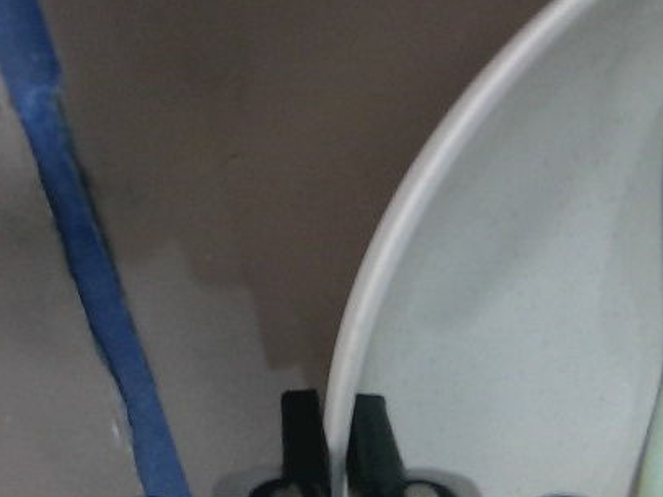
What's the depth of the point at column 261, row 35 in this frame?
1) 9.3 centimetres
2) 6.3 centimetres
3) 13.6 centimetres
3

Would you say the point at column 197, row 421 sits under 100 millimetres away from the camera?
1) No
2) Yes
1

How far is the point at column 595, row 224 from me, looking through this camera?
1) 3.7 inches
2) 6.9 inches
2

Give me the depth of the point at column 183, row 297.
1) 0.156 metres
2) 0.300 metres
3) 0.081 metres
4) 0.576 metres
1

